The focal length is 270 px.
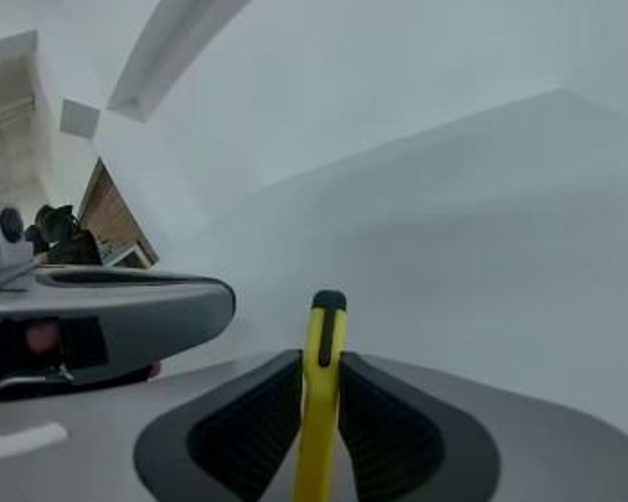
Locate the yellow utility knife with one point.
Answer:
[317, 416]

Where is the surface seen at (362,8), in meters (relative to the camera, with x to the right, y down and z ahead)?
(0.112, -0.586, 0.500)

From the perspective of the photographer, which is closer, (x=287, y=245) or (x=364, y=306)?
(x=364, y=306)

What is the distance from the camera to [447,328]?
14.8 cm

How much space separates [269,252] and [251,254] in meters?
0.05

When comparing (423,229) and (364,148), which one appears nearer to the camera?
(423,229)

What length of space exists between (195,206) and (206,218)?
0.09 m

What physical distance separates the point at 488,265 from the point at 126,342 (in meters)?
0.21

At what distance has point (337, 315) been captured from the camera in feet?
0.42

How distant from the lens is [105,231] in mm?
2767

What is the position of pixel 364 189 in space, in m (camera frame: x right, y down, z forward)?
(0.084, -0.102, 0.438)

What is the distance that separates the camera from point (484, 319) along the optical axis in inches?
5.44

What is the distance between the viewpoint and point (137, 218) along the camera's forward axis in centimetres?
150.1

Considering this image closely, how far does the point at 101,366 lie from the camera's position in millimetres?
82

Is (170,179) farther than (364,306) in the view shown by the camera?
Yes

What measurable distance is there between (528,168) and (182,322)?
0.33 m

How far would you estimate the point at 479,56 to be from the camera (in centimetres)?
44.5

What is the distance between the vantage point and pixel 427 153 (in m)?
0.44
